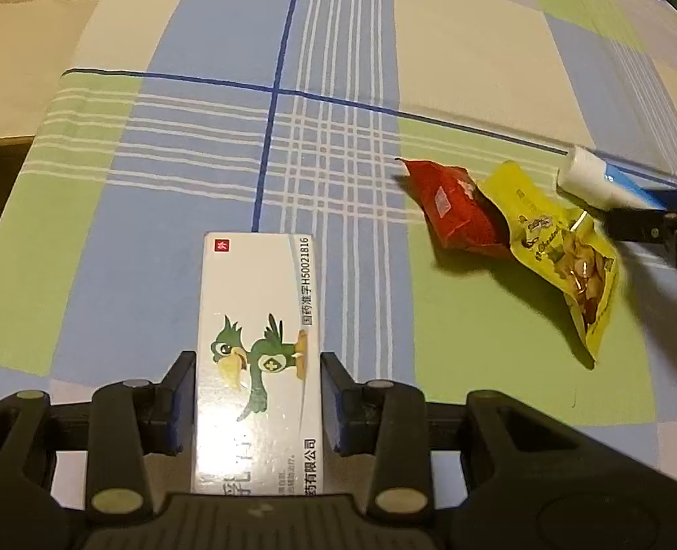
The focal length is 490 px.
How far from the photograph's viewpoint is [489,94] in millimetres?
295

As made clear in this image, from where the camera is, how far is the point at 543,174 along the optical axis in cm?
27.4

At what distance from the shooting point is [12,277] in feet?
0.583

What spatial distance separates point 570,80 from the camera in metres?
0.328

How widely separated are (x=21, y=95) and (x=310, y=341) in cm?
63.7

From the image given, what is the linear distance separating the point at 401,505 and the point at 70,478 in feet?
0.471

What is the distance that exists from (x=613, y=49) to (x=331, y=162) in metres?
0.342

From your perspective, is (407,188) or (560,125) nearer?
(407,188)

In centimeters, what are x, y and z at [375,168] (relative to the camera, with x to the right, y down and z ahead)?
(2.0, -5.5, 24.6)

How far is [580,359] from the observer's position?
0.731ft

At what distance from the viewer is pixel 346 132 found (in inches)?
9.96

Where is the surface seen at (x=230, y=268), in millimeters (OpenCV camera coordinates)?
(-34, -2, 153)

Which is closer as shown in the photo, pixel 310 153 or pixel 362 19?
pixel 310 153

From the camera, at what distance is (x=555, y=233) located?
231 millimetres

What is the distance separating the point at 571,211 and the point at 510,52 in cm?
14.9

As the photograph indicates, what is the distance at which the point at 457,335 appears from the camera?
0.703ft

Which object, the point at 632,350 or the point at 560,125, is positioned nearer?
the point at 632,350
